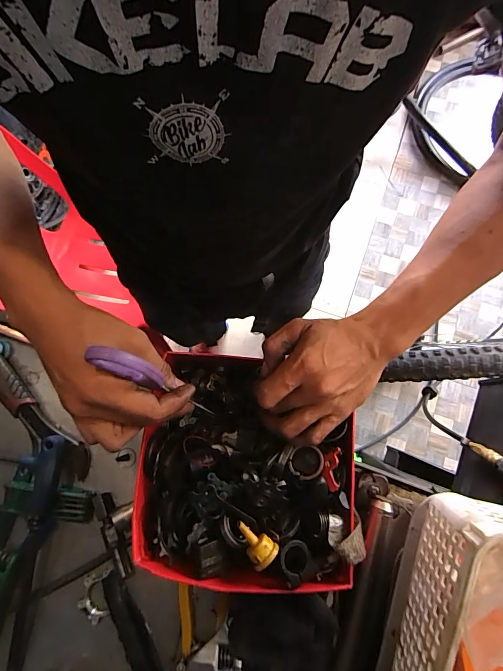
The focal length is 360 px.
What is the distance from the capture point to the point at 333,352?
0.316 meters

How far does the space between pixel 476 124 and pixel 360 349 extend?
4.632 feet

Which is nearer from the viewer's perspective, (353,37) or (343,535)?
(353,37)

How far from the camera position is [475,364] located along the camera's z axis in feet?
2.074

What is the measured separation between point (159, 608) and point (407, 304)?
444 millimetres

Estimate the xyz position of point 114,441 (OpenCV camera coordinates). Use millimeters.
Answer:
(-115, 88, 300)

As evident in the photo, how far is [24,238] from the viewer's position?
0.306 m

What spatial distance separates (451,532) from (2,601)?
0.489 meters

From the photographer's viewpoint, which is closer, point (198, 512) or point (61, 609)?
point (198, 512)

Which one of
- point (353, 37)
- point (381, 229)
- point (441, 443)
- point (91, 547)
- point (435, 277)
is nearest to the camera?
point (353, 37)

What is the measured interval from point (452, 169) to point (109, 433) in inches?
63.00

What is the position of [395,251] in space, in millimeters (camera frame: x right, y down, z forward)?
(570, -334, 1422)

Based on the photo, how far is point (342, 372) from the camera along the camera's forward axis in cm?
31.9

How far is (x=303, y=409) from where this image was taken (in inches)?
12.63

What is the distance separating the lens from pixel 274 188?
0.290 m

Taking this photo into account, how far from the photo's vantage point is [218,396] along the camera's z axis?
1.388ft

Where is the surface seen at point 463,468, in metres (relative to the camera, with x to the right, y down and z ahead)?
(0.384, 0.242, 0.649)

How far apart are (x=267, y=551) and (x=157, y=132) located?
33.6 centimetres

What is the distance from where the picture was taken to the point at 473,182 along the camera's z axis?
32.8 cm

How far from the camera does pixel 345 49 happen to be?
18.8 centimetres

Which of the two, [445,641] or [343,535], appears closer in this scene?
[445,641]

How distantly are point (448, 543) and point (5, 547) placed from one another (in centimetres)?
49.5

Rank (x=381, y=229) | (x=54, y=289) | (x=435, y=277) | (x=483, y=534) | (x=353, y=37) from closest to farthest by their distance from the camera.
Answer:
1. (x=353, y=37)
2. (x=483, y=534)
3. (x=54, y=289)
4. (x=435, y=277)
5. (x=381, y=229)
